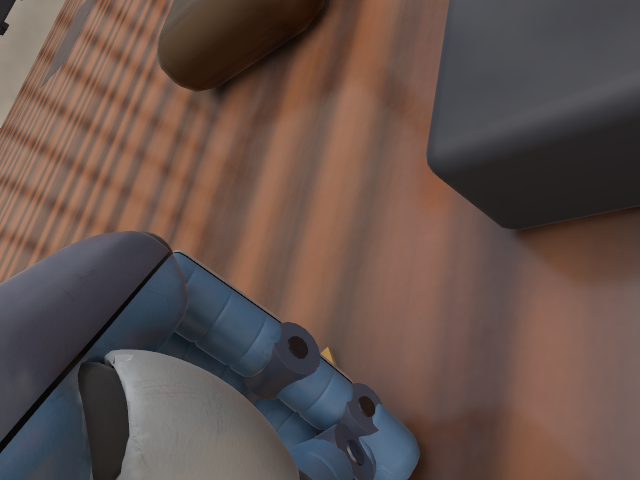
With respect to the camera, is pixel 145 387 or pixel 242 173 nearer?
pixel 145 387

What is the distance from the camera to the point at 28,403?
0.065 metres

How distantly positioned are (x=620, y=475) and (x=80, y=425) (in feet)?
0.309

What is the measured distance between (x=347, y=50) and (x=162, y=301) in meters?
0.181

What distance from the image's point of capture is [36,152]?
0.729m

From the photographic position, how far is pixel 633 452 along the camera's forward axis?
10.8 cm

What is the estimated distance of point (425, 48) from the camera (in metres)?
0.211

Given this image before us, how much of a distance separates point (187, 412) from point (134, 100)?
1.469 feet

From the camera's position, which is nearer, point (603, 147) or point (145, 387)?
point (145, 387)

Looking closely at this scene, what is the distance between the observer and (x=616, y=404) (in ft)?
0.372

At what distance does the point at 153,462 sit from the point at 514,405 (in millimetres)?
84

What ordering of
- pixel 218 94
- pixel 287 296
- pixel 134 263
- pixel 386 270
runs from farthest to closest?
pixel 218 94 > pixel 287 296 > pixel 386 270 > pixel 134 263

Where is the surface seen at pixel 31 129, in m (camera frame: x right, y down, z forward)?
(-0.415, -0.159, 0.845)

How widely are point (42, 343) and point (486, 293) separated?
0.105 meters

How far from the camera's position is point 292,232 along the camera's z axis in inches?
8.80

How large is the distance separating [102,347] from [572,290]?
99mm

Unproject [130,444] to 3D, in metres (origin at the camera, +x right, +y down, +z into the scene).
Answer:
(-0.024, 0.026, 0.074)

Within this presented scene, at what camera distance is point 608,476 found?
10.9cm

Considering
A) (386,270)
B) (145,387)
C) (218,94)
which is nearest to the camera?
(145,387)

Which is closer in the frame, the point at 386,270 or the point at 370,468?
the point at 370,468

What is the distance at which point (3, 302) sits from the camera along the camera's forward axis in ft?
0.261

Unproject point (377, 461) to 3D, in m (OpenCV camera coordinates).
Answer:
(0.013, 0.050, 0.132)

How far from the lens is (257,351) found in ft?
0.410
